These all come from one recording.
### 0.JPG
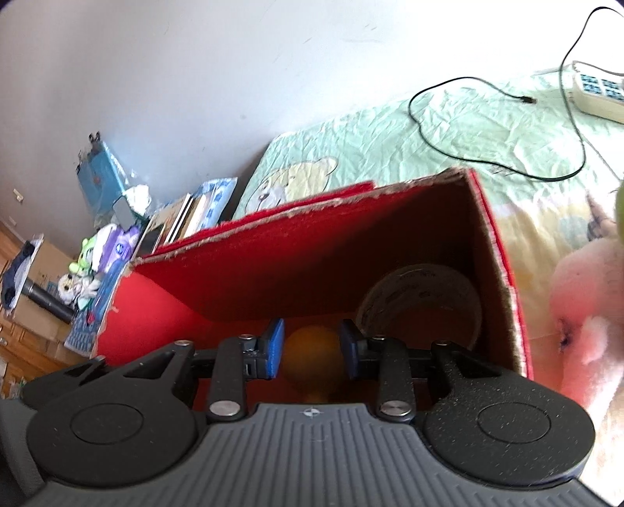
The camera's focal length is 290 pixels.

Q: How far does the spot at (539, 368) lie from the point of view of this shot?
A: About 0.149 metres
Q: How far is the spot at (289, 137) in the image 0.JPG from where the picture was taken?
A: About 0.546 metres
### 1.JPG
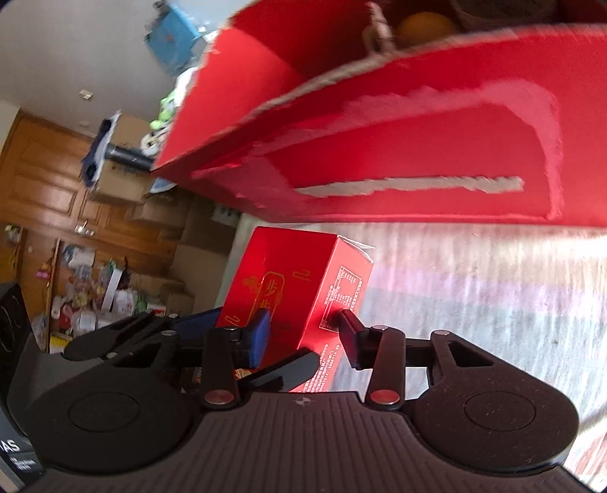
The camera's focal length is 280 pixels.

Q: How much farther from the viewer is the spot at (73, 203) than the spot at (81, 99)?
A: About 0.609 metres
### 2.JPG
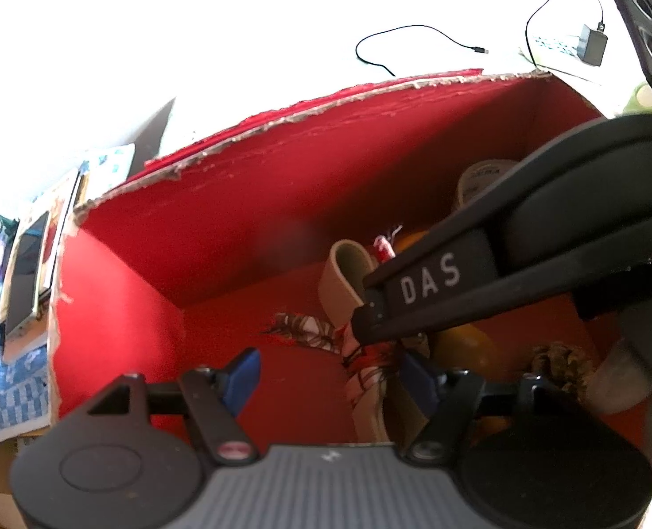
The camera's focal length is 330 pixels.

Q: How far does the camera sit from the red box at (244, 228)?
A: About 0.189 metres
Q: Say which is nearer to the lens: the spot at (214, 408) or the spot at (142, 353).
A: The spot at (214, 408)
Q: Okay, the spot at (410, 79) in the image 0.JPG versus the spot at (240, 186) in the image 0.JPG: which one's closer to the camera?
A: The spot at (410, 79) in the image 0.JPG
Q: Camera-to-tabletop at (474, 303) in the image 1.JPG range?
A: About 0.141 metres
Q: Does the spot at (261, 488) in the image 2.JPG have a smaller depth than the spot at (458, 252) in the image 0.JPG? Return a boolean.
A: True
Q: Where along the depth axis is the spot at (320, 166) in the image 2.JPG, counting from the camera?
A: About 0.167 metres
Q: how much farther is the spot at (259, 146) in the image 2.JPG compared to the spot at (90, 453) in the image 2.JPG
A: About 0.099 metres
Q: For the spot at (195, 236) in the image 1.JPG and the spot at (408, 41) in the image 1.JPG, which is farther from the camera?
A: The spot at (195, 236) in the image 1.JPG
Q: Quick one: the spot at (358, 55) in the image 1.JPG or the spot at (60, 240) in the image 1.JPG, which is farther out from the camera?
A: The spot at (60, 240) in the image 1.JPG
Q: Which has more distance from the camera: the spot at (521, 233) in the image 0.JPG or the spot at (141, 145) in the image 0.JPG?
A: The spot at (141, 145) in the image 0.JPG
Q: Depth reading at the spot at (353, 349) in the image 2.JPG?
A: About 0.170 metres
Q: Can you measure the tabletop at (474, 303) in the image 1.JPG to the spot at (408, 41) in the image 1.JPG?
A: About 0.180 metres
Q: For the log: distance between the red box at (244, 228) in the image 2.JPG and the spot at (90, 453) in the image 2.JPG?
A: About 0.154 metres
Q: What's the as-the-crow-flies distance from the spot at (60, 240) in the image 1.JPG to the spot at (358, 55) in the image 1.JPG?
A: About 2.572 metres
